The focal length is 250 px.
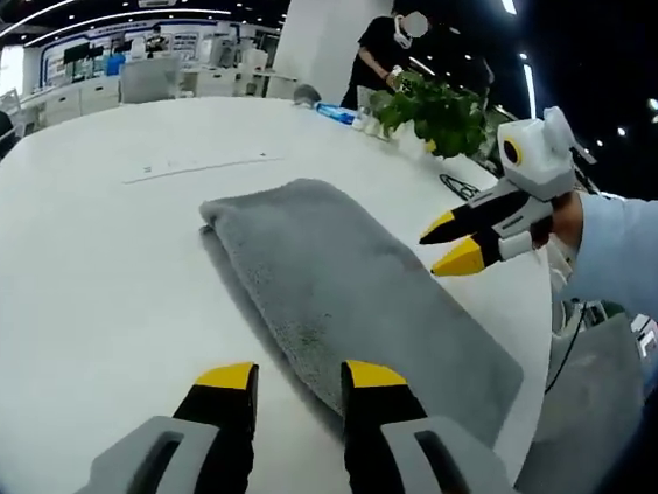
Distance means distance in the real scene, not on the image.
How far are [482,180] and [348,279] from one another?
109.3 centimetres

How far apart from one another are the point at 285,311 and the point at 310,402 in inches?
2.75

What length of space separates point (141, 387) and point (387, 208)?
0.391 metres

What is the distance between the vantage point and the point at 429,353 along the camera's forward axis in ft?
0.594

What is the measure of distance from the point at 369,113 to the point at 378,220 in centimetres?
57.5

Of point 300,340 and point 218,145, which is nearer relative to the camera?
point 300,340

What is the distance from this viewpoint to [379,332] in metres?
0.184

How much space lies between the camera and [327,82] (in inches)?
107.86

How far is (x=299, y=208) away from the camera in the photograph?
0.265 m

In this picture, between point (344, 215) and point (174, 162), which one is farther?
point (174, 162)

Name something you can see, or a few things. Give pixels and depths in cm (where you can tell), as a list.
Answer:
- bottle [336, 112]: 83.0 cm
- grey towel [342, 277]: 21.3 cm
- person [383, 51]
- white table [74, 283]
- potted green plant [433, 110]: 58.4 cm

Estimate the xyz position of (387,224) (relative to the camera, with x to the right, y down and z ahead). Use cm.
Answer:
(8.5, -3.2, 35.0)

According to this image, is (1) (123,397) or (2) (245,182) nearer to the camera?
(1) (123,397)

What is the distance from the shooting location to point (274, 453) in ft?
0.362

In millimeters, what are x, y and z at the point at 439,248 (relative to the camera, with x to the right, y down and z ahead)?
(169, 1, 353)

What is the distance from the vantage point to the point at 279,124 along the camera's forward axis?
1.971ft

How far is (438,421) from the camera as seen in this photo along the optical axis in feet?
0.189

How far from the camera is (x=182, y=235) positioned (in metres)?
0.219
